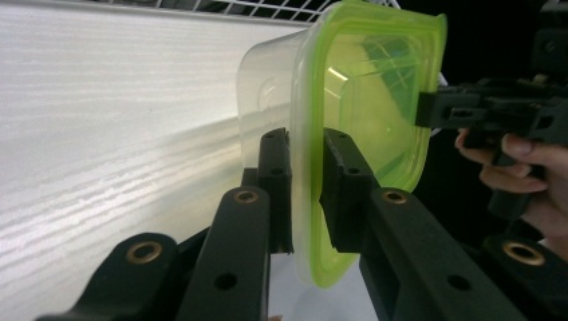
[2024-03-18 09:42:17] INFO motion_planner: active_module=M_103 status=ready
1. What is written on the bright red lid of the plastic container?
The lid is not red but bright green, and no writing is visible on it.
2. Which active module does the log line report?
The log line reports the active module as M_103.
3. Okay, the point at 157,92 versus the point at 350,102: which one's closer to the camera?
The point at 157,92.
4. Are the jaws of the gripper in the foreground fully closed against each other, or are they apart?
The jaws are slightly apart, with the rim of an object between them.
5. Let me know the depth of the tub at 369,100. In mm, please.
About 193 millimetres.
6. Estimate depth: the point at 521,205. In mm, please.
About 243 millimetres.
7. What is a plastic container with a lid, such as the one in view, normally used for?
Storing food
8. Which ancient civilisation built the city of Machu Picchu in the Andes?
Machu Picchu was built by the Inca civilisation in the fifteenth century.
